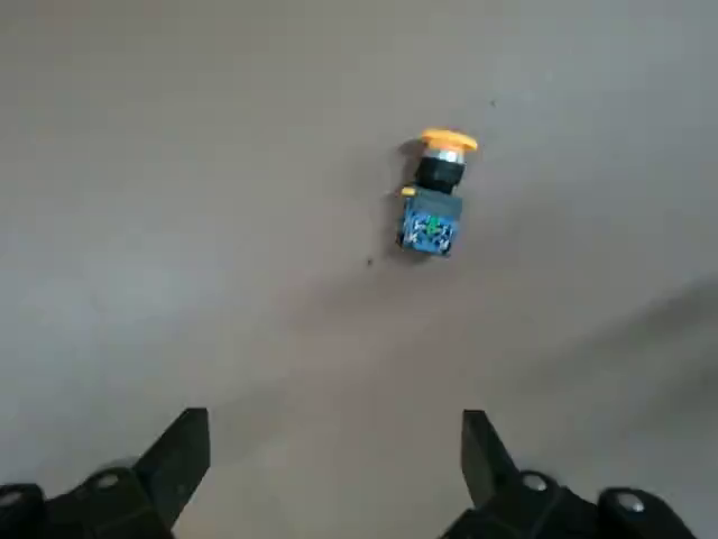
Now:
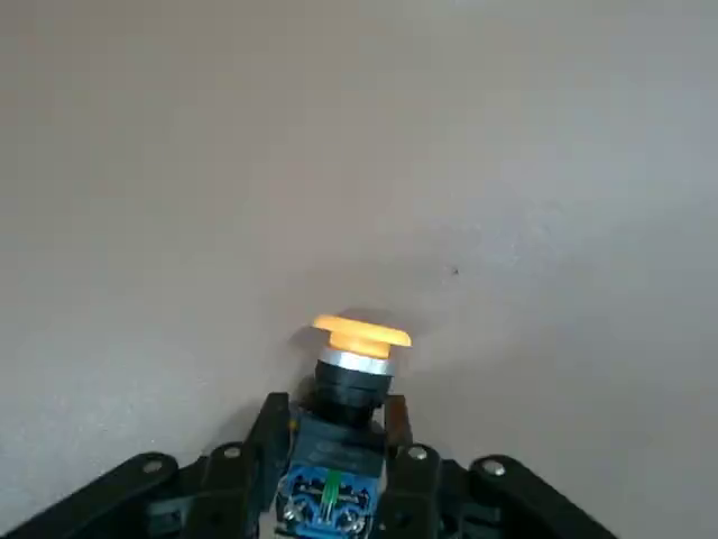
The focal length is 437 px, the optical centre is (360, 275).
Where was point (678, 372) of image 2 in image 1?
[628, 178]
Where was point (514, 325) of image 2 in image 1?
[527, 146]
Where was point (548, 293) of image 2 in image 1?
[550, 125]
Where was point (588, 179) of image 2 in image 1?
[588, 43]
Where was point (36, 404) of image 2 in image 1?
[241, 192]
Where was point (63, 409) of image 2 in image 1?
[256, 195]
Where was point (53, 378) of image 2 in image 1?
[248, 177]
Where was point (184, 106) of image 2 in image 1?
out of view
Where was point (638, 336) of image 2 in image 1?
[606, 154]
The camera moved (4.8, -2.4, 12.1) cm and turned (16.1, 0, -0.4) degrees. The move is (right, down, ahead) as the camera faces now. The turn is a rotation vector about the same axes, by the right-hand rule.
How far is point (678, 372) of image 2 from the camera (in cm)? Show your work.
Match in image 1: (628, 178)
Lens distortion: small
Without the rotation = (628, 178) rotated by (-16.1, 0, 0.4) degrees = (623, 304)
Disparity in y = 304 - 372 = -68 px
Pixels from centre = 304 - 275 = 29 px
Depth = (focal length * move down - pixels from centre * move ahead) / disparity = (437 * (-2.4) - 29 * 12.1) / (-68) = (-1048.8 - 350.9) / (-68) = -1399.7 / (-68) = 20.6 cm
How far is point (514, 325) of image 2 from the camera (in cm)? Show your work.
Match in image 1: (527, 146)
Lens distortion: small
Without the rotation = (527, 146) rotated by (-16.1, 0, 0.4) degrees = (521, 273)
Disparity in y = 273 - 325 = -52 px
Pixels from centre = 273 - 275 = -2 px
Depth = (focal length * move down - pixels from centre * move ahead) / disparity = (437 * (-2.4) - (-2) * 12.1) / (-52) = (-1048.8 - (-24.2)) / (-52) = -1024.6 / (-52) = 19.7 cm
